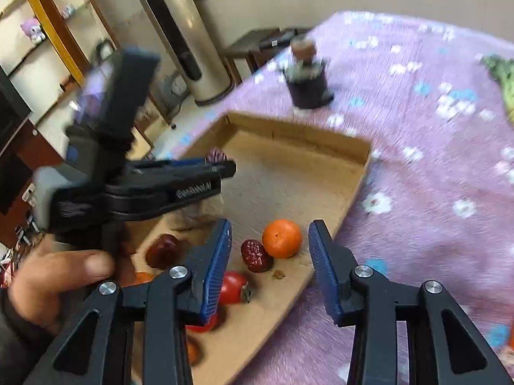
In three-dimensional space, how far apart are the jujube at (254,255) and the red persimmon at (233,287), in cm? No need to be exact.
Roughly 3cm in a straight line.
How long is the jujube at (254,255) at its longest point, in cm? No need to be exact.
3cm end to end.
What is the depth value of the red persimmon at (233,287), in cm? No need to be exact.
17cm.
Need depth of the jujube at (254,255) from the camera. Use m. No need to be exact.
About 0.20m.
